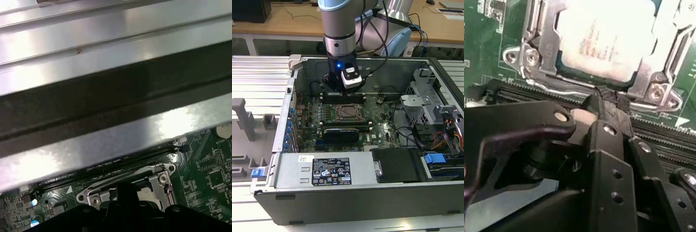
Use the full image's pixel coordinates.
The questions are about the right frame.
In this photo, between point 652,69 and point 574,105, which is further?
point 574,105

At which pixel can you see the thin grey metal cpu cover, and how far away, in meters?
(539, 18), 0.165 meters

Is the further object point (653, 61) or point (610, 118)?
point (653, 61)

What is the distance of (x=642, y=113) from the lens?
188mm

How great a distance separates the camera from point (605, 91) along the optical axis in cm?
15.5

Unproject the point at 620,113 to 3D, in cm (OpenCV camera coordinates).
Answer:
(1.8, -0.1, 14.4)

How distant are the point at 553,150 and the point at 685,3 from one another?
9.8 cm

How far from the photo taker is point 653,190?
0.322 ft

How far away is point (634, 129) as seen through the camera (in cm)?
19.1

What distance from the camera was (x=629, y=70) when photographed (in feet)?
0.56

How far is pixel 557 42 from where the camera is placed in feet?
0.55

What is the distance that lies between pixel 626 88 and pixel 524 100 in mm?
60

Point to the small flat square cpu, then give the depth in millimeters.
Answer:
[606,34], 162 millimeters

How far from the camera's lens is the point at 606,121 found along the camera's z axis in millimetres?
124

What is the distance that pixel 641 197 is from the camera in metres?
0.10

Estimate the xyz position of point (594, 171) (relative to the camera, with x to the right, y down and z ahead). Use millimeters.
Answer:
(4, 15, 89)

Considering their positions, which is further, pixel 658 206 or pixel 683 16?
pixel 683 16

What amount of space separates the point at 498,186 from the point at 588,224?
4.0 centimetres

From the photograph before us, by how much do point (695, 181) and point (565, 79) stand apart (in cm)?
9.1
